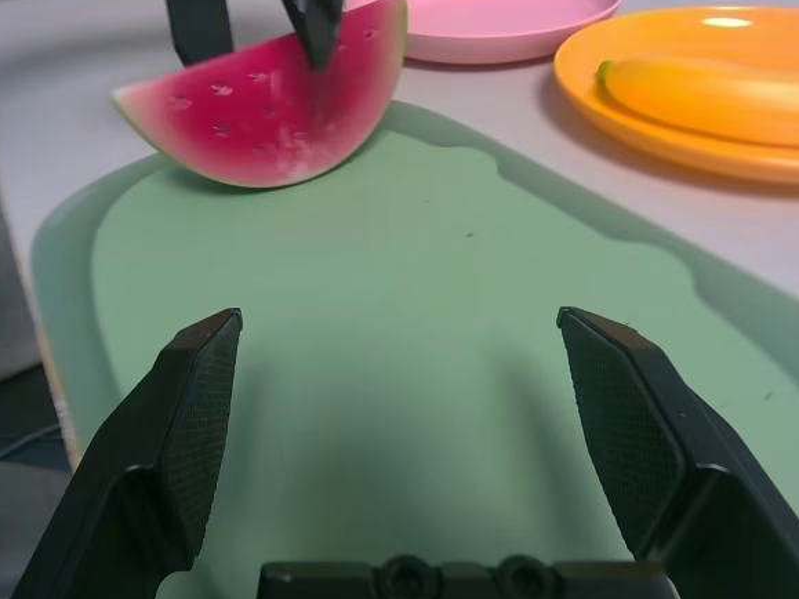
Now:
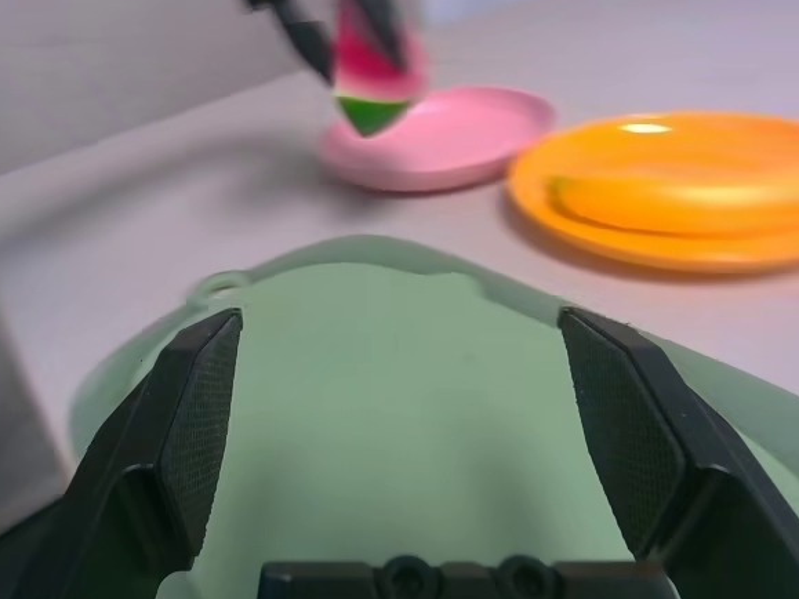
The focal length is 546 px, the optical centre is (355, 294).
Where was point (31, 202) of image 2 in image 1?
[28, 35]
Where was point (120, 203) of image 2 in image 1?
[124, 46]
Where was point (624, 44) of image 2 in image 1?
out of view
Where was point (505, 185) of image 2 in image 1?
[551, 68]
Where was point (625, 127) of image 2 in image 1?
[699, 16]
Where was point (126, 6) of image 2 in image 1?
out of view
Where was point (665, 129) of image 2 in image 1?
[745, 22]
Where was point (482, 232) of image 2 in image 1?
[515, 116]
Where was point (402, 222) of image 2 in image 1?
[427, 96]
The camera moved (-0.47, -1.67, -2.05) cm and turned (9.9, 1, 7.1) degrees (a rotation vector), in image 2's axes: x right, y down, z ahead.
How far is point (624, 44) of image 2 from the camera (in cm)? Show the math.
Same point in image 1: out of view, so can't triangulate
Depth by eye ≈ 56.2 cm
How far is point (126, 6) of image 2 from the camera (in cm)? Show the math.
Same point in image 1: out of view, so can't triangulate
Depth by eye ≈ 92.9 cm
